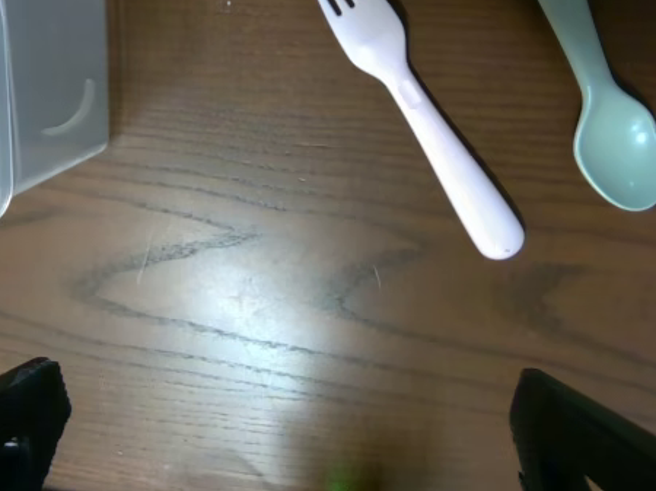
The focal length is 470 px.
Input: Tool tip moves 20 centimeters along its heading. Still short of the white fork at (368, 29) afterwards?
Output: no
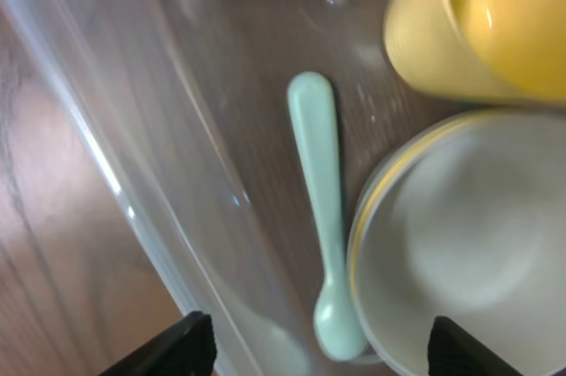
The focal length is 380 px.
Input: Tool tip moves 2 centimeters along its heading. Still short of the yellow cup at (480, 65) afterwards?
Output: yes
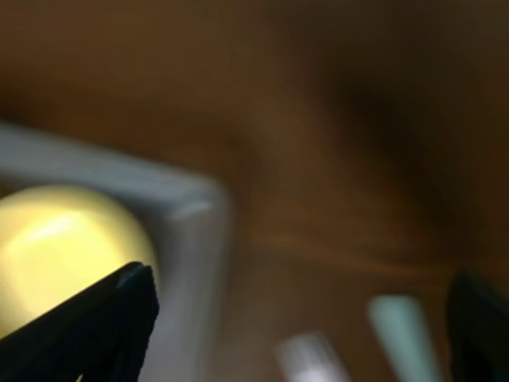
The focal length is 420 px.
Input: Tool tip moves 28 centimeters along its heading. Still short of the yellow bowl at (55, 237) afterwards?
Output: no
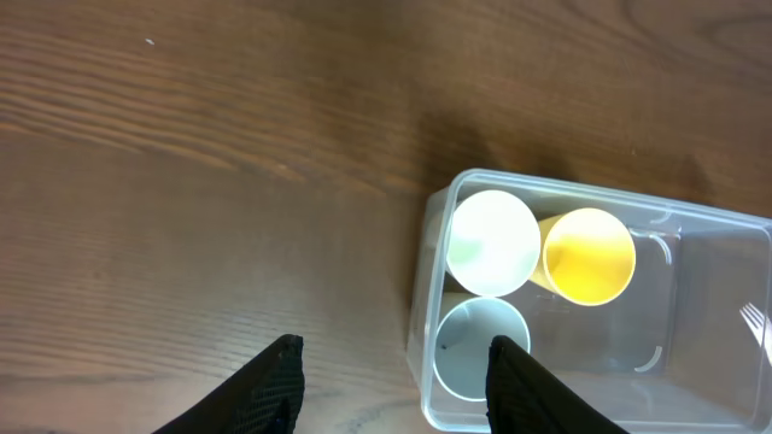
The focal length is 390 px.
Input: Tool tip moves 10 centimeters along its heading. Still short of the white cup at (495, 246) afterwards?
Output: yes
